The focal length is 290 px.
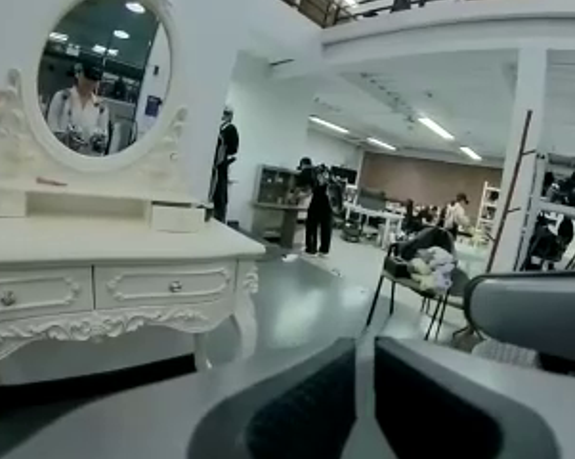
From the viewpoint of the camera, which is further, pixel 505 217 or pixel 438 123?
pixel 438 123

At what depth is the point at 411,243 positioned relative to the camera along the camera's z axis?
2.09 metres

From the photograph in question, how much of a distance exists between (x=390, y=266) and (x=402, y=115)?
3103mm

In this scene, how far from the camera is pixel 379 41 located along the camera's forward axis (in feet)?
8.07

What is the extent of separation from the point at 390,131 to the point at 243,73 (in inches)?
99.12

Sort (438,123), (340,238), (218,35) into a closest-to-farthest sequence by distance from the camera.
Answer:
(218,35)
(438,123)
(340,238)

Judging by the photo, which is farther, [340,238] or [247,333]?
[340,238]

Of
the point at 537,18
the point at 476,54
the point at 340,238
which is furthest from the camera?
the point at 340,238

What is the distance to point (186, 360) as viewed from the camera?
1.35m

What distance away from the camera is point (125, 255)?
690 millimetres

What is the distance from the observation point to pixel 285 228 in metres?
4.54

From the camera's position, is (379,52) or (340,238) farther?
(340,238)

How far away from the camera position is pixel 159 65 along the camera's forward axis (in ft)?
3.10

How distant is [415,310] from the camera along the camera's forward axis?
8.014 feet

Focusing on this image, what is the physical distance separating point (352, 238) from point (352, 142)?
1.71 m

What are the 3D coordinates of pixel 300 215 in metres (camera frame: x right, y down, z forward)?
(0.200, -0.220, 4.500)

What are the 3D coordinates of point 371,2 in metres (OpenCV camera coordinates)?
(0.848, -2.674, 2.702)

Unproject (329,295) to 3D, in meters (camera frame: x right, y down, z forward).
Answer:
(0.377, 0.621, 2.666)

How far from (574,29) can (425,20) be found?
1.30 meters

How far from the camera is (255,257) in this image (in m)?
0.93

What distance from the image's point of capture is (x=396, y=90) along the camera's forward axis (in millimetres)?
3791

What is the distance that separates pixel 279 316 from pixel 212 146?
4.625 ft

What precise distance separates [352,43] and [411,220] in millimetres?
3072
